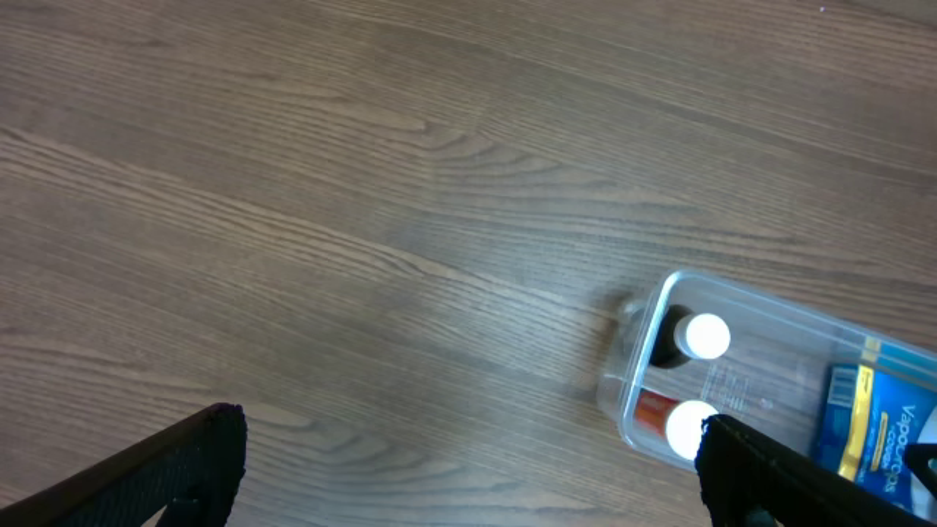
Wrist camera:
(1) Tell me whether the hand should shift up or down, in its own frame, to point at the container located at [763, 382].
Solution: down
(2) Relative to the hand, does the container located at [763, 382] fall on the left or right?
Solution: right
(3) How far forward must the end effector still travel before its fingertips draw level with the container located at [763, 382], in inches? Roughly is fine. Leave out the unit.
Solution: 10
